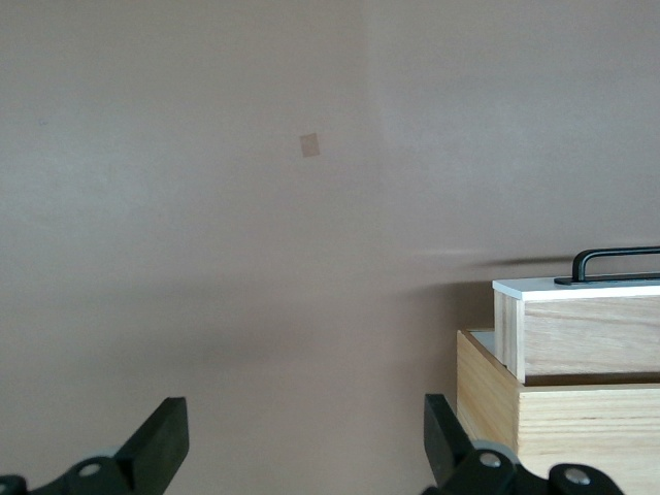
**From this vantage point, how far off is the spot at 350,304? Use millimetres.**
582mm.

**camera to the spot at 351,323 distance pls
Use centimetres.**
58.6cm.

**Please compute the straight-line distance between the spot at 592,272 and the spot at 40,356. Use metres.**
0.826m.

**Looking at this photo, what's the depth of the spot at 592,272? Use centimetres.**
57.2cm.

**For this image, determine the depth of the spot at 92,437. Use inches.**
24.2in.

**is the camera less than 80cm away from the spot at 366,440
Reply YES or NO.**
YES.

